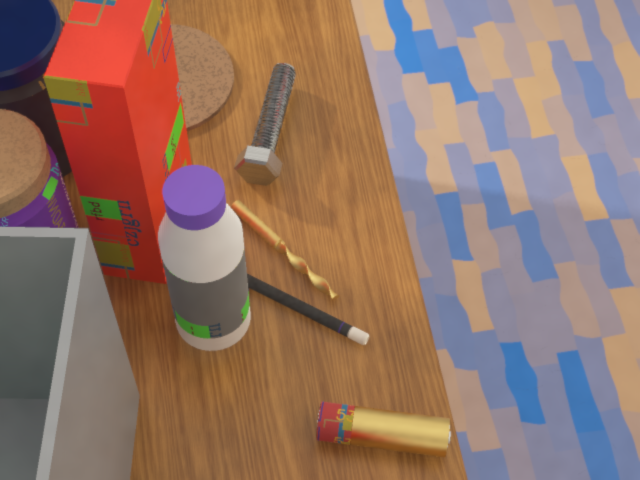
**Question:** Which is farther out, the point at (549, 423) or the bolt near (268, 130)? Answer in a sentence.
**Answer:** The point at (549, 423) sits farther back.

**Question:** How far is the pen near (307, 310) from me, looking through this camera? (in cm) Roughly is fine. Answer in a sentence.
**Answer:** The camera is 64 centimeters from the pen near (307, 310).

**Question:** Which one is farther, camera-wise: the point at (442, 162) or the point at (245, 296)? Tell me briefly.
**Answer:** the point at (442, 162)

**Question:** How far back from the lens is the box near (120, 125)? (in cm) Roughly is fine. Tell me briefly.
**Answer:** 53 centimeters or so.

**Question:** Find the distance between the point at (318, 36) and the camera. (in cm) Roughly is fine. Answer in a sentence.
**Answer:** The depth is 76 centimeters.

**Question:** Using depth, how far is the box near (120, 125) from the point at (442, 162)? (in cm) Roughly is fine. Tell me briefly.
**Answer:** Approximately 99 centimeters.

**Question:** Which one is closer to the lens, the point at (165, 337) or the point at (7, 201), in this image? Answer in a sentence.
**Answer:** It's the point at (7, 201).

